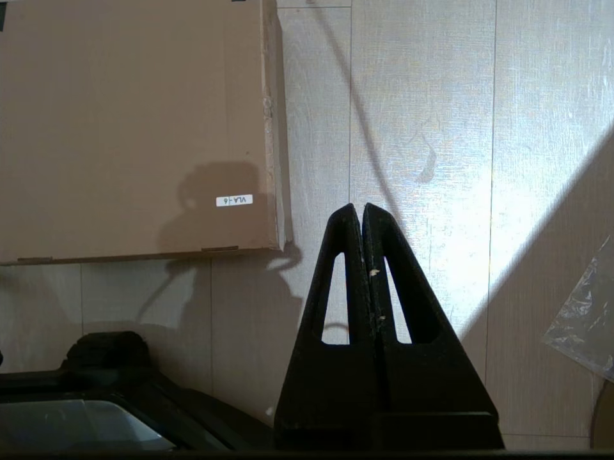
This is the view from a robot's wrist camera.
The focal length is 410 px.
viewer distance to the surface at [356, 145]:
66 centimeters.
the surface at [579, 248] distance from the surface at [522, 253]:
9 centimeters.
the surface at [524, 40] depth (from camera):
65 centimeters.
spatial distance the surface at [356, 145] to the surface at [569, 432]:
55 centimeters.
the surface at [561, 347] depth from viewpoint:
60 centimeters.
